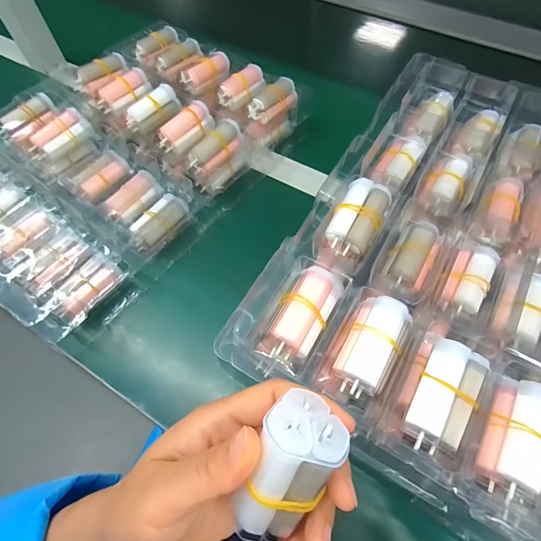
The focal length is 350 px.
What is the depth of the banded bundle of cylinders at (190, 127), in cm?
39.1
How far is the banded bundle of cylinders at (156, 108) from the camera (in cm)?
40.3
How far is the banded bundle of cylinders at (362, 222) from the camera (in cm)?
28.7
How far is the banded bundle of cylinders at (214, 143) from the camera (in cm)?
38.3
